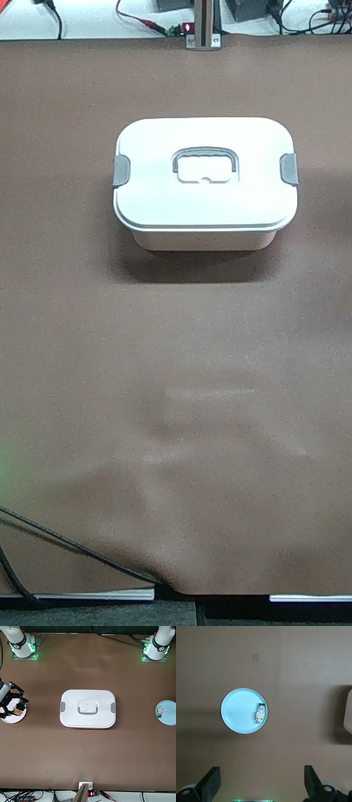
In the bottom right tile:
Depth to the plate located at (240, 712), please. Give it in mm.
Approximately 585 millimeters
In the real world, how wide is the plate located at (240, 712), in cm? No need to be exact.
Approximately 19 centimeters
